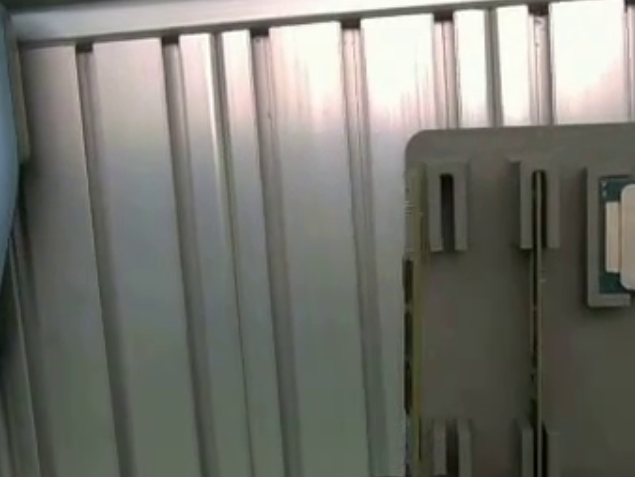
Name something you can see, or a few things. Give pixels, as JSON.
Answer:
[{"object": "ram", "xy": [410, 382]}]

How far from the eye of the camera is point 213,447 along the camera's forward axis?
34.5 centimetres

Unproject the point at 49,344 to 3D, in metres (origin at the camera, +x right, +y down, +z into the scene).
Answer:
(-0.125, 0.050, 0.353)

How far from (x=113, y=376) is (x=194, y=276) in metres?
0.062

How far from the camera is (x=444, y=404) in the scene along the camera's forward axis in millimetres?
319

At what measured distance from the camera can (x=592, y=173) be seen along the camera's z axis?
29.5 centimetres

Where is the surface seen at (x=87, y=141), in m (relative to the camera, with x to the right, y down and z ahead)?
(-0.104, -0.044, 0.346)

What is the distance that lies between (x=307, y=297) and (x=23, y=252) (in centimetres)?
13.6

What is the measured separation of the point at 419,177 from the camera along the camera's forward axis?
1.010 feet

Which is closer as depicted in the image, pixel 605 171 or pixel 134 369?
pixel 605 171

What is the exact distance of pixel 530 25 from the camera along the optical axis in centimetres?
31.5

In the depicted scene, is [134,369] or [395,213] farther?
[134,369]

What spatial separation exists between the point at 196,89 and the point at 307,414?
0.155m

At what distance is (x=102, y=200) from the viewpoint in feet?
1.137

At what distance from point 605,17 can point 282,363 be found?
20.6 cm

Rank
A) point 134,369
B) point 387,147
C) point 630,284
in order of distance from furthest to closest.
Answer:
point 134,369 → point 387,147 → point 630,284

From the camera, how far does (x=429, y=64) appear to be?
1.052 ft

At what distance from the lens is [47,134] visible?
1.136ft
